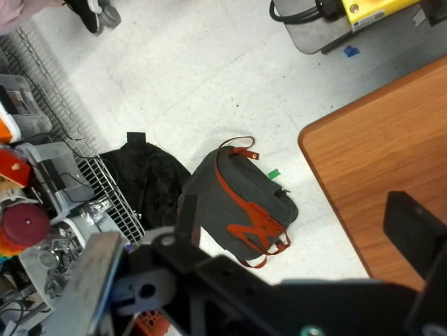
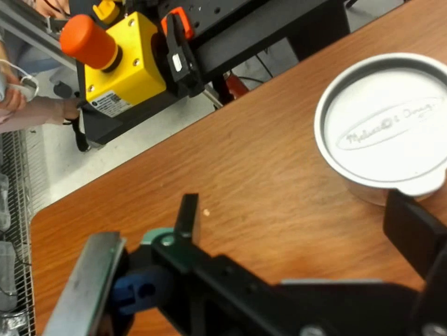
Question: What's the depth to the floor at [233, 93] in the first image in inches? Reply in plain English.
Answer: The floor at [233, 93] in the first image sits about 45.8 inches away.

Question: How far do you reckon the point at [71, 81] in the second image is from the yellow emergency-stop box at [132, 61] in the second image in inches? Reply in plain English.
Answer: They're about 52.7 inches apart.

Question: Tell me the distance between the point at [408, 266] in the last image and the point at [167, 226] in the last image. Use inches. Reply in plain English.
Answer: Somewhere around 6.5 inches.

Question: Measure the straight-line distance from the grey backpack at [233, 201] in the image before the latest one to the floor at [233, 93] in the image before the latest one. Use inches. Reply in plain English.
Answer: It's about 14.4 inches.

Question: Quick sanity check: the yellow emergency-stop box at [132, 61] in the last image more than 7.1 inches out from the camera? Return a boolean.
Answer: True

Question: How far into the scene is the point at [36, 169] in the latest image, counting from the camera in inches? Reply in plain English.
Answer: 61.5 inches from the camera.

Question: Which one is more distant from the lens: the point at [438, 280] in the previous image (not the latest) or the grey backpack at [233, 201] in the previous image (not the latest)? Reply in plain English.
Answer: The more distant is the grey backpack at [233, 201] in the previous image (not the latest).

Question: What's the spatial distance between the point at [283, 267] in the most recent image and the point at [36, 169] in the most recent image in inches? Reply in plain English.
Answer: That's roughly 63.4 inches.

